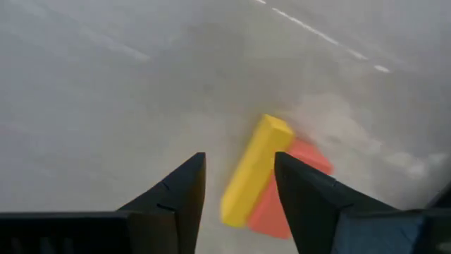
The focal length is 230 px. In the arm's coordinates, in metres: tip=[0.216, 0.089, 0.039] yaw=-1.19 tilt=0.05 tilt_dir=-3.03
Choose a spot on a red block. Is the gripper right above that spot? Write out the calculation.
Red block: at (266, 222)
Where the gripper would land: (241, 126)
Offset right in the image ≈ 0.016 m
Offset up in the image ≈ -0.053 m
Image right, in the arm's axes = (cos(yaw), sin(yaw)) = (cos(-1.19), sin(-1.19)) = (0.372, -0.928)
Image up, in the arm's axes = (-sin(yaw), cos(yaw)) = (0.928, 0.372)
Move = offset right × image right + offset up × image up = 0.016 × (0.372, -0.928) + (-0.053) × (0.928, 0.372) = (-0.043, -0.035) m
New position = tip + move = (0.216, 0.089) + (-0.043, -0.035) = (0.173, 0.054) m
Length of the move = √((-0.043)² + (-0.035)²) = 0.055 m
Lined up (within 0.02 m)? 0.055 ≥ 0.02, so no
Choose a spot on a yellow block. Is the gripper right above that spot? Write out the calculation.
Yellow block: at (273, 137)
Where the gripper would land: (241, 126)
Offset right in the image ≈ 0.016 m
Offset up in the image ≈ 0.004 m
Image right, in the arm's axes = (cos(yaw), sin(yaw)) = (cos(-1.19), sin(-1.19)) = (0.372, -0.928)
Image up, in the arm's axes = (-sin(yaw), cos(yaw)) = (0.928, 0.372)
Move = offset right × image right + offset up × image up = 0.016 × (0.372, -0.928) + 0.004 × (0.928, 0.372) = (0.010, -0.013) m
New position = tip + move = (0.216, 0.089) + (0.010, -0.013) = (0.226, 0.076) m
Length of the move = √(0.010² + (-0.013)²) = 0.016 m
Lined up (within 0.02 m)? 0.016 < 0.02, so yes
